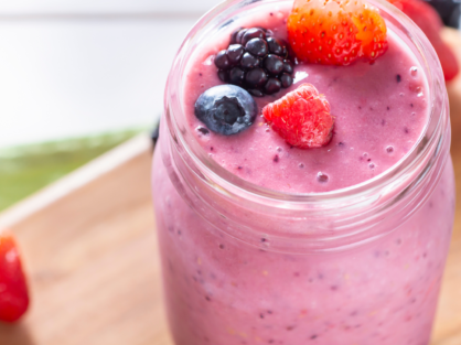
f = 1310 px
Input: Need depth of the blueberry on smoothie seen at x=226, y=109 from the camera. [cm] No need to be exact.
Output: 32
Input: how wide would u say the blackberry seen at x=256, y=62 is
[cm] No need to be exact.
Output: 2
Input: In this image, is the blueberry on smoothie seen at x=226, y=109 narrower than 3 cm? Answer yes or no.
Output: Yes
